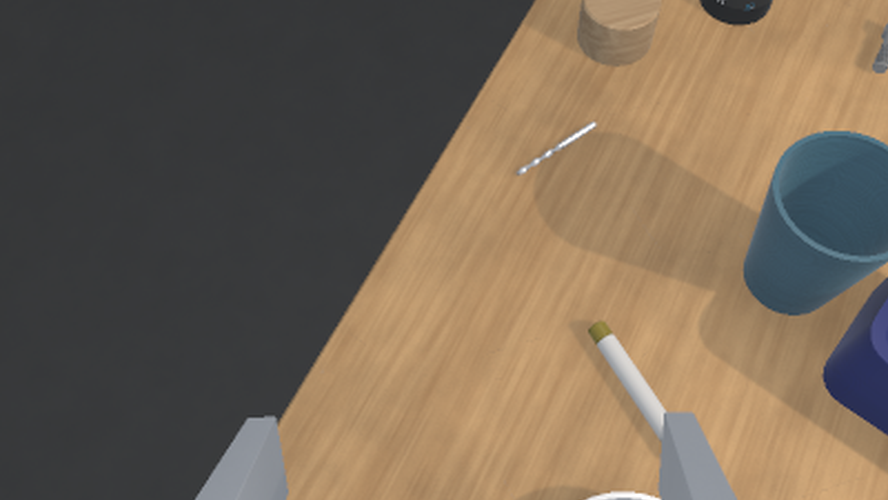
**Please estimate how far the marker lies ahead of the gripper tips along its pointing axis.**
About 23.7 cm.

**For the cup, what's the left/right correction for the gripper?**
Right: 19.7 cm.

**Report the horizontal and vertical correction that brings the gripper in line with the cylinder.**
Right: 8.0 cm, then up: 5.5 cm.

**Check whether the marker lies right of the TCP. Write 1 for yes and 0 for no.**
1

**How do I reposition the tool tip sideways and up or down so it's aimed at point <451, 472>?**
Left: 2.1 cm, then down: 16.1 cm.

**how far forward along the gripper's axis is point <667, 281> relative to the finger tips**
About 29.4 cm.

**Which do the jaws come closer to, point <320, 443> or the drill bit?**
Point <320, 443>.

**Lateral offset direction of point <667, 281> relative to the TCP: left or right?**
Right.

